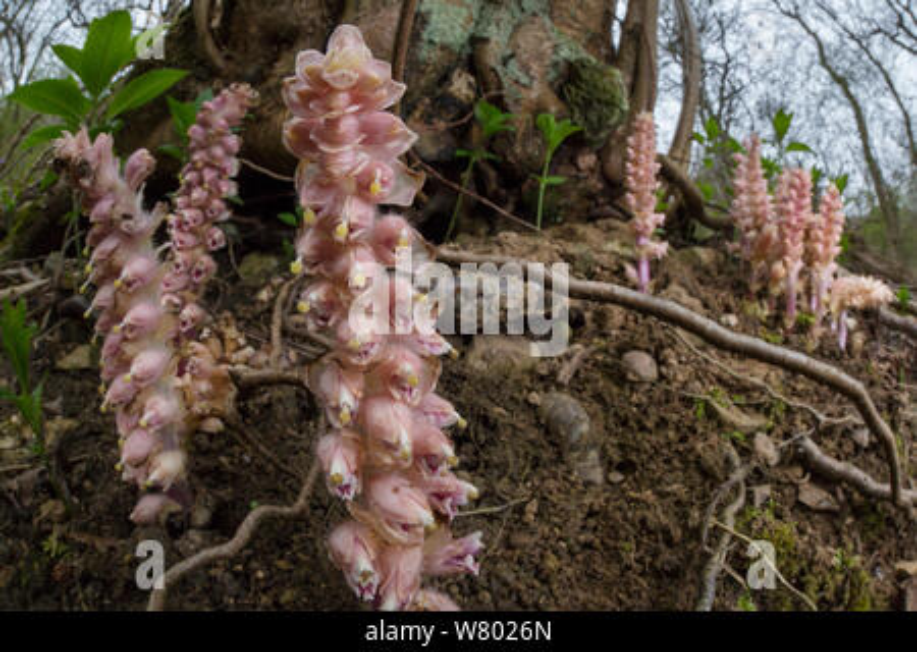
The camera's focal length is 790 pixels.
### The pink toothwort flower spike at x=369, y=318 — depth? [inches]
approximately 9.0 inches

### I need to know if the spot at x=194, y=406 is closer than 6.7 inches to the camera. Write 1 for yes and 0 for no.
0

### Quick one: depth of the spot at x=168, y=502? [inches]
approximately 11.8 inches

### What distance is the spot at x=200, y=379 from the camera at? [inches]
approximately 12.5 inches

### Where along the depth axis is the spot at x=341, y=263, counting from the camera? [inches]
approximately 9.0 inches

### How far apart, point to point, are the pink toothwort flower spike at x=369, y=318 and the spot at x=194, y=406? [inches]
approximately 4.7 inches

